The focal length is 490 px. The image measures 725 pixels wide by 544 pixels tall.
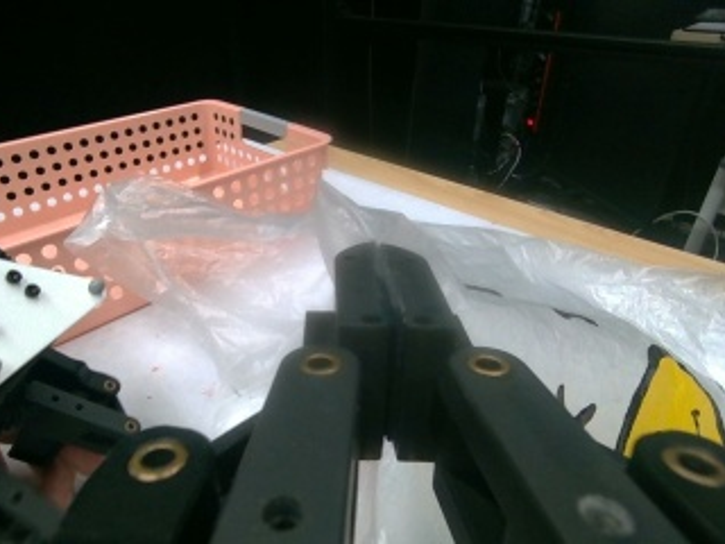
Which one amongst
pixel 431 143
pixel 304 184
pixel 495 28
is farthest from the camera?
pixel 431 143

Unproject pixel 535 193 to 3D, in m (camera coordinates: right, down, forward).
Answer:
(0.670, -0.304, 1.946)

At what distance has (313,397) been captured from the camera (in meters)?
0.06

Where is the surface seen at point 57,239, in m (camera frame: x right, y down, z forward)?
(-0.184, -0.020, 0.287)

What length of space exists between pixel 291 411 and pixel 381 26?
1.36 meters

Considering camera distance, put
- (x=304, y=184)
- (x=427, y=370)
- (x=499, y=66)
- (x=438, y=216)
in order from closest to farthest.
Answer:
(x=427, y=370), (x=304, y=184), (x=438, y=216), (x=499, y=66)

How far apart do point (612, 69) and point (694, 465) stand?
191.5cm

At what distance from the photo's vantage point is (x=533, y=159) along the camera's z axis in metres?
2.00

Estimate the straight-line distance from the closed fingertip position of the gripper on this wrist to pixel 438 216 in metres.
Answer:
0.38

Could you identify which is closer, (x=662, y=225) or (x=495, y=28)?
(x=495, y=28)

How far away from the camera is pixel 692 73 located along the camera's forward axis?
1.45 m

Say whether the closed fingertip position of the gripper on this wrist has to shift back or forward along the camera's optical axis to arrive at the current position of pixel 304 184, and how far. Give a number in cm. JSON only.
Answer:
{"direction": "forward", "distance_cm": 30.6}

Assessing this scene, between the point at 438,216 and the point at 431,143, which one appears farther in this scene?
the point at 431,143

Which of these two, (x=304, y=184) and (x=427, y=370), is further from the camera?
(x=304, y=184)

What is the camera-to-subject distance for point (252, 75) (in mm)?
1612

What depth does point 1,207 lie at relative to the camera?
0.42 meters

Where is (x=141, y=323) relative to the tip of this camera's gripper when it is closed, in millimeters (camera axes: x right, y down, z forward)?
(-159, 30, 227)

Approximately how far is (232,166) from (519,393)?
0.51 meters

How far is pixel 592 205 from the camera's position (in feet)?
6.00

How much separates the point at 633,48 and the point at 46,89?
1217mm

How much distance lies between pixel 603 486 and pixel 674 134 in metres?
1.79

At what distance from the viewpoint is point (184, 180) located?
1.785 ft

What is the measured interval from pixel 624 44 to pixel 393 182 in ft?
2.08

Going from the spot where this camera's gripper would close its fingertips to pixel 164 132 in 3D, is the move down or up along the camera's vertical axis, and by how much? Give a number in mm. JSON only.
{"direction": "up", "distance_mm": 154}

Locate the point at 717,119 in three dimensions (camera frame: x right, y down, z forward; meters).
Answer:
(0.983, -0.425, 1.411)

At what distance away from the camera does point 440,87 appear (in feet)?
4.93

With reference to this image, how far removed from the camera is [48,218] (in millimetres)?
454
